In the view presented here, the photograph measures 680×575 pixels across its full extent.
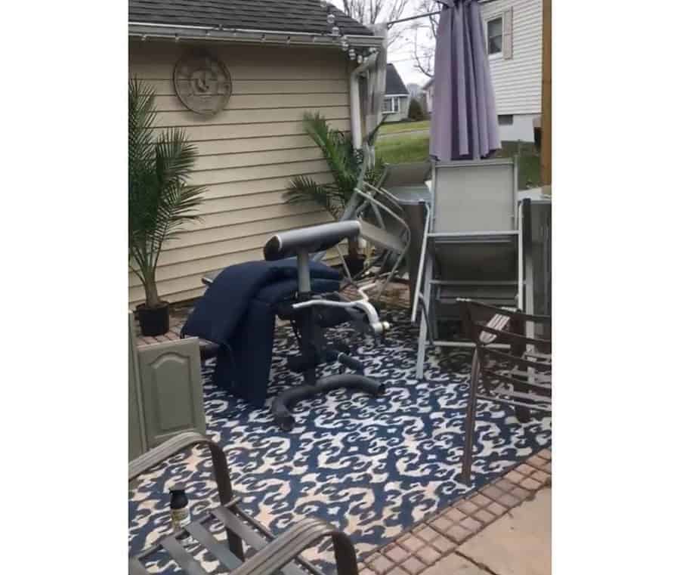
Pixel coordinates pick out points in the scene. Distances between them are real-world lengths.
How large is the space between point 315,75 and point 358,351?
127 inches

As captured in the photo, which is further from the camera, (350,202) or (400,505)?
(350,202)

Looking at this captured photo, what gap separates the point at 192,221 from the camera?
5668 millimetres

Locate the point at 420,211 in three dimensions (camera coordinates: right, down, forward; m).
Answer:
(0.52, -0.49, 4.31)

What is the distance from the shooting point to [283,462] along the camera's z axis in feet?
9.75

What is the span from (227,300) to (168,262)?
218cm

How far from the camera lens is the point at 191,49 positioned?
551 cm

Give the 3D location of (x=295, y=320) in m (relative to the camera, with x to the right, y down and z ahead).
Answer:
(-0.24, 0.18, 3.63)

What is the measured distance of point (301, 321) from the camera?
3500 millimetres

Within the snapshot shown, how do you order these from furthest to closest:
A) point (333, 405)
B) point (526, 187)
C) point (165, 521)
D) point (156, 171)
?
point (526, 187) > point (156, 171) > point (333, 405) > point (165, 521)

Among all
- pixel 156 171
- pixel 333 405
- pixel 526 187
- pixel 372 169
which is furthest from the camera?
pixel 372 169

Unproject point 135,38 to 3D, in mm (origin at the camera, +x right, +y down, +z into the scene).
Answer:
(-1539, -1872, 5016)

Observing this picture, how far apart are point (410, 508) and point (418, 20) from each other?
6669 mm

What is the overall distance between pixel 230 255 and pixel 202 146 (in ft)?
3.25

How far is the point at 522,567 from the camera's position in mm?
2082

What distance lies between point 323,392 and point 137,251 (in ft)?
6.22

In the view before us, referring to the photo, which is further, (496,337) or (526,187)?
(526,187)

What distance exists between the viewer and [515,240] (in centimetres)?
380

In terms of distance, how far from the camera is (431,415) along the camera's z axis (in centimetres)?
334

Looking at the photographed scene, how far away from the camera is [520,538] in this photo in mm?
2230

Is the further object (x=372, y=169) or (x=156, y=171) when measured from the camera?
(x=372, y=169)

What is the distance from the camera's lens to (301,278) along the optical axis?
10.7ft

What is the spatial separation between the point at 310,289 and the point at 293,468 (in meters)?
0.91
